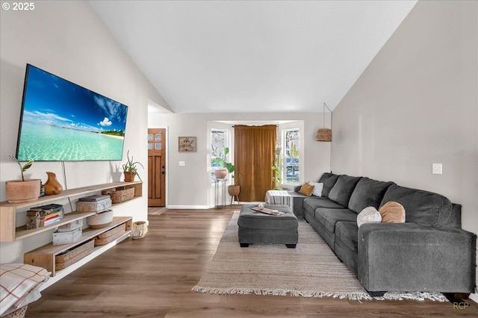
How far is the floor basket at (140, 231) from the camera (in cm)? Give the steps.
Edge pixels: (139, 220), (139, 238)
Actual span: about 28.2 cm
Span in the image = 238 - 220 = 18 px
Focal length: about 230 px
Depth = focal length * actual span / span in the image = 230 * 28.2 / 18 = 360.3 cm
